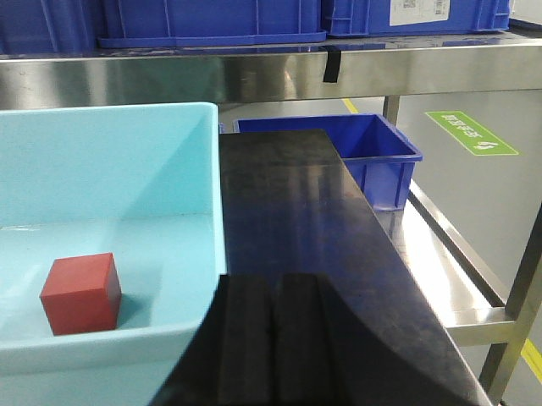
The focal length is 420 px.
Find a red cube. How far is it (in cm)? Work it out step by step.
Position in the image: (81, 293)
Edges: (40, 299), (120, 290)
Span in the image = √((120 − 40)² + (299 − 290)²) = 81 px
Physical span ≈ 4.9 cm
Depth = focal length × physical span / span in the image = 420 × 4.9 / 81 = 25.4 cm
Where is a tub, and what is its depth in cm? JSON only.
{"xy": [109, 134], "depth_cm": 33.1}
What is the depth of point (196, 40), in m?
0.66
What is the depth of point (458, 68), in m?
0.53
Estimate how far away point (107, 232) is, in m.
0.35
